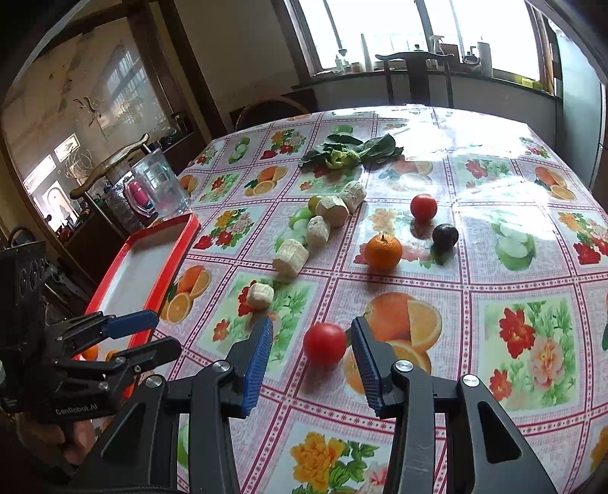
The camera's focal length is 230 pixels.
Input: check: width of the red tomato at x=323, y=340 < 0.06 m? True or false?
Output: true
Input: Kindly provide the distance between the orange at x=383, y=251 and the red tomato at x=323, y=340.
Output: about 0.09 m
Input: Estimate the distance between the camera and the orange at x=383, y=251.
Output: about 0.20 m
